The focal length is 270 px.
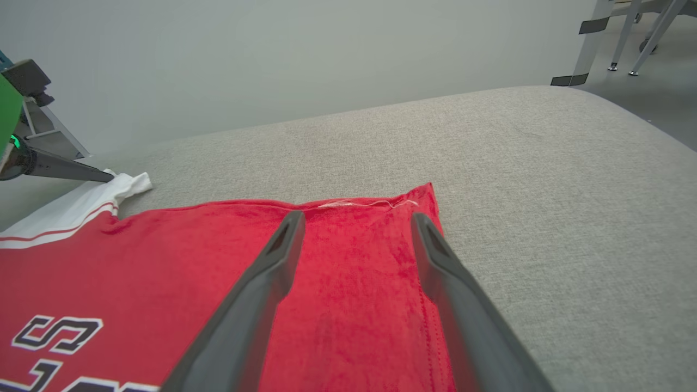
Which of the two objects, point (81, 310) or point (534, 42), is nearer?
point (81, 310)

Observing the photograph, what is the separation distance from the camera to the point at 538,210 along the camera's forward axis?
0.618 feet

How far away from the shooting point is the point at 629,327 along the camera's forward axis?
127 millimetres

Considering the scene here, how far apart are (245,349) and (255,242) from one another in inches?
5.69

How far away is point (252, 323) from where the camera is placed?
0.066 metres

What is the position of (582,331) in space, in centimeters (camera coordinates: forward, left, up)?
(13.0, -11.9, -6.9)

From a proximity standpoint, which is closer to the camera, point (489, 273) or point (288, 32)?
point (489, 273)

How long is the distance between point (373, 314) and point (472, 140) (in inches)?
7.86

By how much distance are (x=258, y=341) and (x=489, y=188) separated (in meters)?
0.201

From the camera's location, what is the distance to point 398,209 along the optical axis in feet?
0.640

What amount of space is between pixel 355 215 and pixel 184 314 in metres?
0.131

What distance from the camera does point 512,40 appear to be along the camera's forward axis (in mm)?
462

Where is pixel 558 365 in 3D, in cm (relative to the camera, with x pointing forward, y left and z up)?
(12.2, -10.1, -8.1)

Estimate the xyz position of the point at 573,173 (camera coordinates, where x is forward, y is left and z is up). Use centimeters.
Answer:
(21.1, -18.2, 1.7)

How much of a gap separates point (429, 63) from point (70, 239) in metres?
0.570

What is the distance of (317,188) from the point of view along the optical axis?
24.0cm

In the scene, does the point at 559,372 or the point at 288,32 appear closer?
the point at 559,372

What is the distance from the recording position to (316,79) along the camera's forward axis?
0.539 metres

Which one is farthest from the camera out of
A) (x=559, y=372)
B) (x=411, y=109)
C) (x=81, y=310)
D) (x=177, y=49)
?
(x=177, y=49)

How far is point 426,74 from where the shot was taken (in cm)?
51.5

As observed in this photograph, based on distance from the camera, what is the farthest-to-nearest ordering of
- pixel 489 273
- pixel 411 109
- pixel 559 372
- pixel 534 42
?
pixel 534 42 → pixel 411 109 → pixel 489 273 → pixel 559 372

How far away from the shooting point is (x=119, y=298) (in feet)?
0.600

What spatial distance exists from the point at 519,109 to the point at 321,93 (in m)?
0.377
